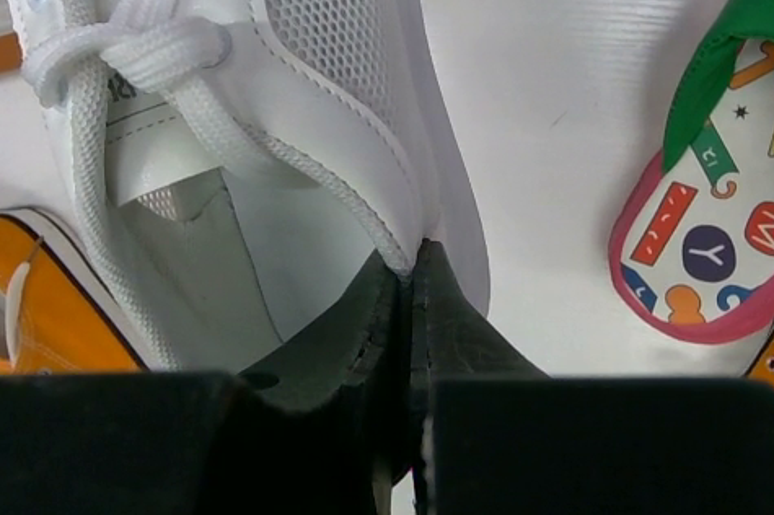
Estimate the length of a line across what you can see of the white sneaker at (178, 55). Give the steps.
Actual size ≈ 8.7 cm
Edge pixels: (33, 86), (418, 6)
Size in the image = sqrt((418 - 33)^2 + (86 - 6)^2) = 393 px
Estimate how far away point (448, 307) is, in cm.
10.0
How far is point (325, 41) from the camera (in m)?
0.126
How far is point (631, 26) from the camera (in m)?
0.329
